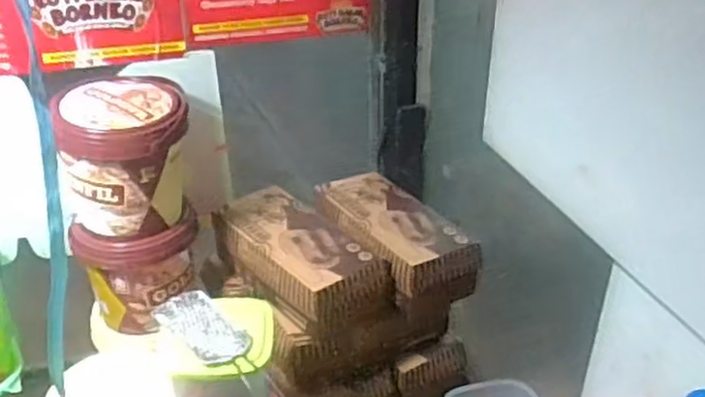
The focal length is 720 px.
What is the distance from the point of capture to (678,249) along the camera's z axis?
52.1cm

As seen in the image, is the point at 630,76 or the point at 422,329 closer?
the point at 630,76

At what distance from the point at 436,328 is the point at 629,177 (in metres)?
0.36

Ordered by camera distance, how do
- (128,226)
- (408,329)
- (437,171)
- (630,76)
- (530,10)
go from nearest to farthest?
(630,76) < (530,10) < (128,226) < (408,329) < (437,171)

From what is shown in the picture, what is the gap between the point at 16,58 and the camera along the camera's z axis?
759 millimetres

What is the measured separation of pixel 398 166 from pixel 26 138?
1.486 feet

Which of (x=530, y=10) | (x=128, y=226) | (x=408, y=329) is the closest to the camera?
(x=530, y=10)

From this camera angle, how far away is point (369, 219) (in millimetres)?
858

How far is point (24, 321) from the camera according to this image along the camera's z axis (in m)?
0.86

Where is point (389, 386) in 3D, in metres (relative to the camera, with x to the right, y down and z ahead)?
(0.045, 0.225, 0.857)

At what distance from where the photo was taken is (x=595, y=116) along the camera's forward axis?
0.59m

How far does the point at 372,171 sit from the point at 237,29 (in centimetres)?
26.4

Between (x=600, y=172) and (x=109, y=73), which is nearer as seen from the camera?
(x=600, y=172)

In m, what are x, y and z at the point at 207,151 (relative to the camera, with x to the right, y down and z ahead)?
(-0.177, -0.058, 0.879)

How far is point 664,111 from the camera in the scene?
0.52m

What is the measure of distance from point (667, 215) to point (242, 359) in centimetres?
36.1

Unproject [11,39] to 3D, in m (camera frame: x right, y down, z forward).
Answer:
(-0.355, -0.166, 0.746)

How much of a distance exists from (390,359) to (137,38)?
1.524 ft

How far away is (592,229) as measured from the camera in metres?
0.61

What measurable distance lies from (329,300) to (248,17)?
0.34 meters

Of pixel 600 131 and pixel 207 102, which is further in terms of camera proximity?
pixel 207 102

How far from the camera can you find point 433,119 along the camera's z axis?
0.90 metres

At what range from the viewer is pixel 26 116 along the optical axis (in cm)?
79.0
